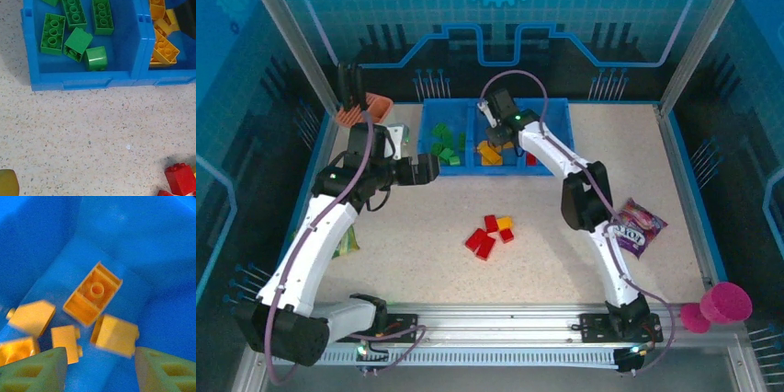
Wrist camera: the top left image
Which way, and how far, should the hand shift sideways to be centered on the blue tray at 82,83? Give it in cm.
For the blue tray at 82,83: 6.2 cm to the left.
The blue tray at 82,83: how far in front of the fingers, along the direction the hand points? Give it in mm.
Roughly 227 mm.
